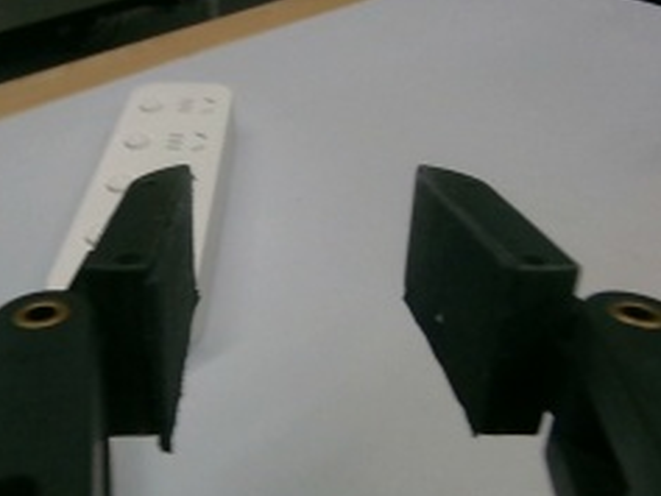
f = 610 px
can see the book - No
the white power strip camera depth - 34.6 cm
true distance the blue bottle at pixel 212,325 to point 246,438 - Not in view
